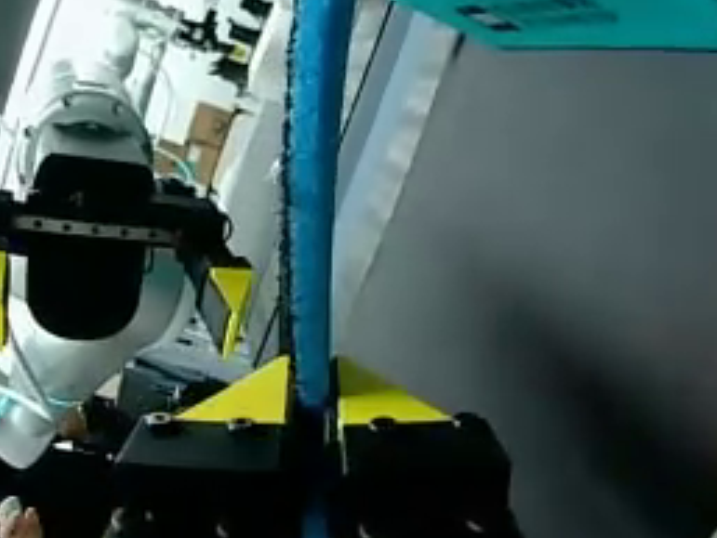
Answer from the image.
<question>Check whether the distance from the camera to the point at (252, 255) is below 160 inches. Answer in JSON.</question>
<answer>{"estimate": true}</answer>
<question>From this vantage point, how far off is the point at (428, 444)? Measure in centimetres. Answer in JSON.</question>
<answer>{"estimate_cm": 8.7}</answer>
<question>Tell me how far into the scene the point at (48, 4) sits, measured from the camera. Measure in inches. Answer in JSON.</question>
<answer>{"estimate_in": 148.9}</answer>
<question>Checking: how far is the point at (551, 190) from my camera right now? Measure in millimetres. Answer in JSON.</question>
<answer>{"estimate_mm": 482}</answer>
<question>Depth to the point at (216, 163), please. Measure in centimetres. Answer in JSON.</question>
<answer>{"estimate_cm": 441.4}</answer>
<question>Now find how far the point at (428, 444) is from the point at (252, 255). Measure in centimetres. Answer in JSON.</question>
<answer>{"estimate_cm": 165.2}</answer>
